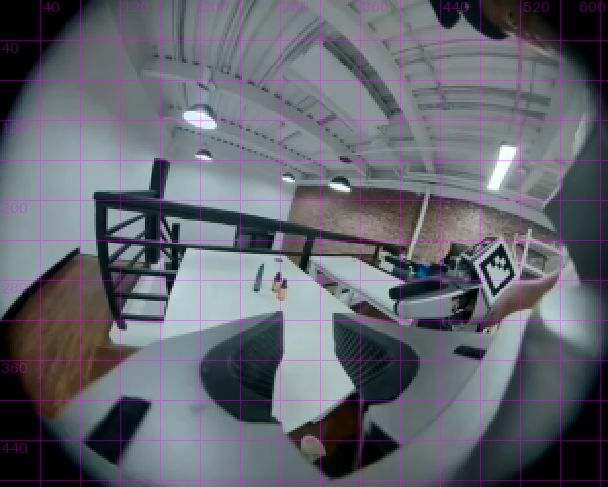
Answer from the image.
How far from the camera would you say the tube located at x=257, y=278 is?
Approx. 49.4 cm
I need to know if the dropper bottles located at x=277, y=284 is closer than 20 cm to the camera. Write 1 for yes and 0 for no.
0
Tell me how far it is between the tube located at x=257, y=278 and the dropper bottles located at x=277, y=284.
Approx. 8.5 cm
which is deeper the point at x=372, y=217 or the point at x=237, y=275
The point at x=372, y=217
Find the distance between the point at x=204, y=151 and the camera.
Approx. 318.6 cm
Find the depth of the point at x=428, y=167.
Approx. 222.4 cm
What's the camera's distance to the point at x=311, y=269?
Approx. 116.2 cm
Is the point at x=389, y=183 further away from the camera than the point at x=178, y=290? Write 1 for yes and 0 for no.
1
